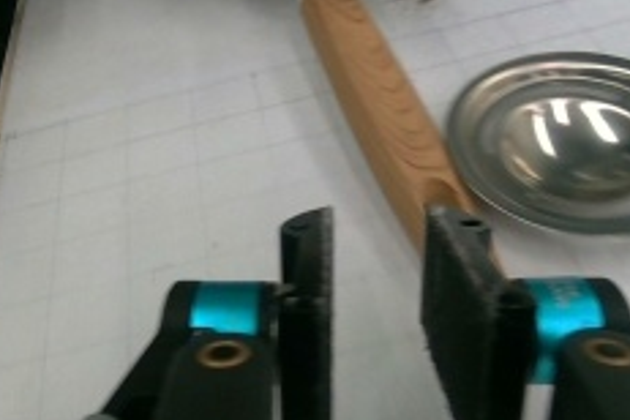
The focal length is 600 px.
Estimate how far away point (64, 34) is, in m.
0.258
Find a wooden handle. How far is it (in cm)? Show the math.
Pixel: (385, 113)
Endpoints: (352, 125), (416, 93)
Span in the image = √((416 - 352)² + (125 - 93)²) = 72 px
Real span ≈ 2.1 cm
Distance = focal length · real span / span in the image = 600 · 2.1 / 72 = 17.5 cm
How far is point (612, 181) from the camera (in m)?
0.153
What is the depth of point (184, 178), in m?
0.192
